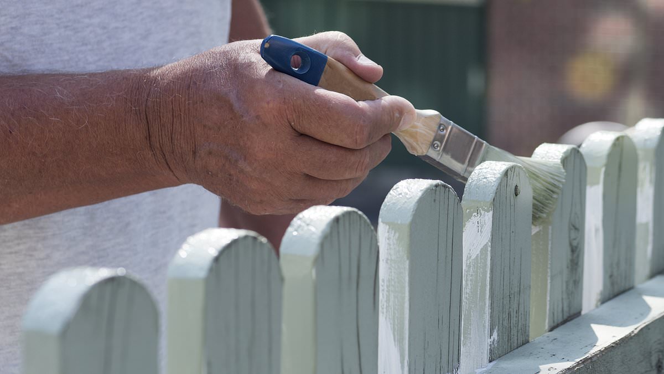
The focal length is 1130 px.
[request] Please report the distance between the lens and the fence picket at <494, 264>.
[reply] 55.8 cm
